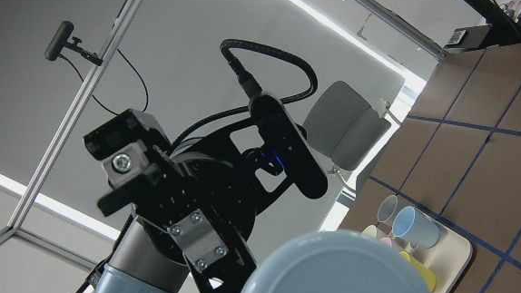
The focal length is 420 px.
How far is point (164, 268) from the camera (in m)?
0.399
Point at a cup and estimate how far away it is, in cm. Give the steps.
Location: (414, 227)
Edge pixels: (396, 217), (437, 238)
Span in pixels = sqrt((437 - 396)**2 + (238 - 217)**2) = 46 px
True span ~ 10.1 cm
Distance = focal length * true span / span in pixels = 420 * 10.1 / 46 = 92.2 cm
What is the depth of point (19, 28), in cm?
217.9
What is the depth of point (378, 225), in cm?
123.5
